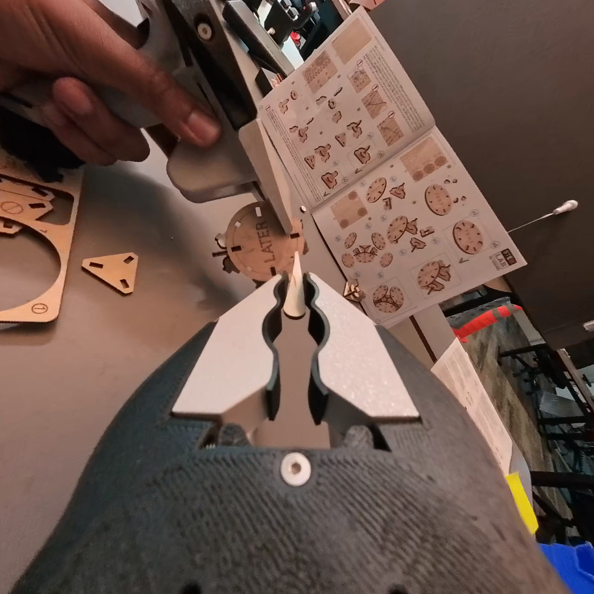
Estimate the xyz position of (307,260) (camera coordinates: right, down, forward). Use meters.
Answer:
(0.012, -0.044, 0.294)

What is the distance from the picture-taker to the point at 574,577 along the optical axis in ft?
0.64

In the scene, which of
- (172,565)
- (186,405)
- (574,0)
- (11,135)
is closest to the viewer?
(172,565)

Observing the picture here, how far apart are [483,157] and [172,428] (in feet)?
1.25

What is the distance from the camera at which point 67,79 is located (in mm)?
114

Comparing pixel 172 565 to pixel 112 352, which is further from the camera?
pixel 112 352

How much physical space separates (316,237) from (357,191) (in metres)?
0.08

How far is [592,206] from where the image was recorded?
25.2 centimetres

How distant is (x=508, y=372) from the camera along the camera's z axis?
11.574 feet

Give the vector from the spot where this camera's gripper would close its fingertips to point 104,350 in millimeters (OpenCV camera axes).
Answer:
(-105, 43, -17)

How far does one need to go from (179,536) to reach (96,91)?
0.603 feet

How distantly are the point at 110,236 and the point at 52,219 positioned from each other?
2.8 centimetres

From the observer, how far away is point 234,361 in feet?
0.26

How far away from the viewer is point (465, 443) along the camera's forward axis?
5.8 centimetres

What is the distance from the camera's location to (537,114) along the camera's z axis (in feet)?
0.87

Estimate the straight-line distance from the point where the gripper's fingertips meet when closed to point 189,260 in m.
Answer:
0.09

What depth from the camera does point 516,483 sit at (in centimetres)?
41.7

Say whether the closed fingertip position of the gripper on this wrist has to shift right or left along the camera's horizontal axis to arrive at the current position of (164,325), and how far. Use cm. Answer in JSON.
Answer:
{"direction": "left", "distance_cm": 8.6}

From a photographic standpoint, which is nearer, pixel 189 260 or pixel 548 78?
pixel 189 260

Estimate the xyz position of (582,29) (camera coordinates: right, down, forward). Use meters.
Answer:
(0.290, -0.272, 0.254)

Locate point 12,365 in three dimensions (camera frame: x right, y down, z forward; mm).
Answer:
(-128, 31, 112)

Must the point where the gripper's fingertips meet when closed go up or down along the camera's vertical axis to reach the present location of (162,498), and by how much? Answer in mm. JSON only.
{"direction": "down", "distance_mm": 51}

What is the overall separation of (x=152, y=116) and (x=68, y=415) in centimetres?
16.1

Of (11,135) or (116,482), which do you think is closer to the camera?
(116,482)

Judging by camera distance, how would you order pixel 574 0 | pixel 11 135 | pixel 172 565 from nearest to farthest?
pixel 172 565 < pixel 11 135 < pixel 574 0

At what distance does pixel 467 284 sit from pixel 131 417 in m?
0.32

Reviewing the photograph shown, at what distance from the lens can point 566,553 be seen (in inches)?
8.35
